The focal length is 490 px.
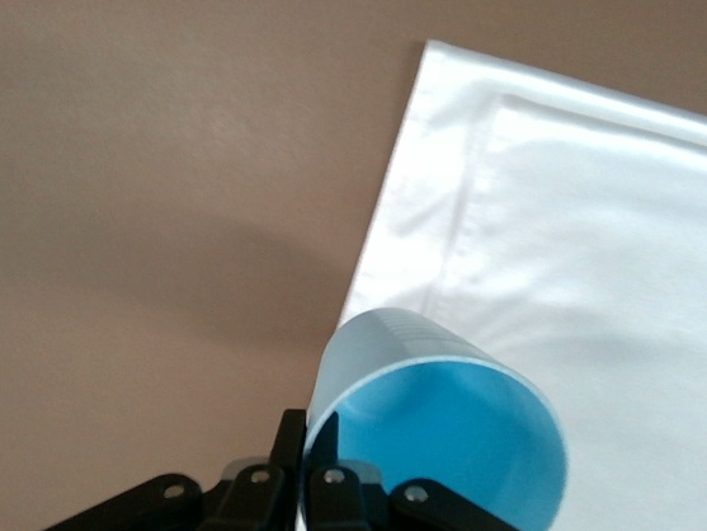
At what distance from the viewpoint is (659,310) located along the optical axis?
275mm

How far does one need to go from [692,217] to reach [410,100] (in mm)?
162

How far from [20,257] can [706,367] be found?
40.6 centimetres

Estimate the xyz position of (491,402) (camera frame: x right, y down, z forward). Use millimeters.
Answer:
(52, 52, 188)

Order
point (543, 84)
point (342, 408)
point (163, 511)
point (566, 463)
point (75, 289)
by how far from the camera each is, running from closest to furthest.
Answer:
1. point (163, 511)
2. point (566, 463)
3. point (342, 408)
4. point (543, 84)
5. point (75, 289)

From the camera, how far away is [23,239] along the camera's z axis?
0.289 metres

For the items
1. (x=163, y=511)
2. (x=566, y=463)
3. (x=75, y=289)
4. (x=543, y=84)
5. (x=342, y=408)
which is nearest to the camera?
(x=163, y=511)

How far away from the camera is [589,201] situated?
0.870 ft

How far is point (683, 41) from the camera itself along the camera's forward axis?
249 mm

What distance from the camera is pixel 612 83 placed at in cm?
25.5

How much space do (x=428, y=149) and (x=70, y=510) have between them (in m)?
0.330

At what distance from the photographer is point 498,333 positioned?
0.927ft

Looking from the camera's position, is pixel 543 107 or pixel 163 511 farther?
pixel 543 107

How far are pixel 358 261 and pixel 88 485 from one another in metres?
0.237

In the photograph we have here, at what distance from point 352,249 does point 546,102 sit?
0.420 feet

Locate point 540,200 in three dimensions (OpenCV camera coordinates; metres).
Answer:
(0.100, -0.035, 0.266)

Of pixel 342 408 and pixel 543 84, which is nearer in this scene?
pixel 342 408

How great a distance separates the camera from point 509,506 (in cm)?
15.7

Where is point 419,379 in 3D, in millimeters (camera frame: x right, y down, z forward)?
(30, 51, 223)

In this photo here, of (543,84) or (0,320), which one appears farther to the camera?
(0,320)

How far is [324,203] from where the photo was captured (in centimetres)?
27.6

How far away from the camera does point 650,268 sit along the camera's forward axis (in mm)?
271

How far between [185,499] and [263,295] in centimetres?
18.5
